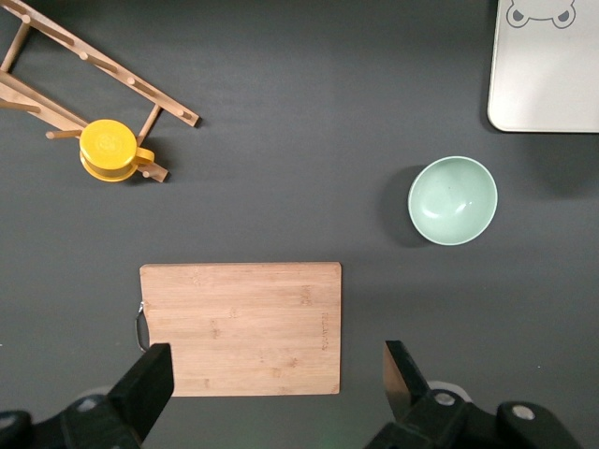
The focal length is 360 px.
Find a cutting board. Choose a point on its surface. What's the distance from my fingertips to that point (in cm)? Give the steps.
Where the fingertips would meet: at (279, 365), depth: about 16.4 cm
Cutting board: at (253, 329), depth: about 61.3 cm
Forward = object depth - fingertip depth = 61.3 - 16.4 = 44.9 cm
Right of the fingertips: about -7.3 cm
Down from the fingertips: about 10.9 cm
Distance = sqrt(forward^2 + right^2 + down^2) = sqrt(44.9^2 + (-7.3)^2 + 10.9^2) = 46.8 cm
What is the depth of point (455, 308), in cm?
62.9
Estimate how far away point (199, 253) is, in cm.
60.1
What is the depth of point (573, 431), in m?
0.678
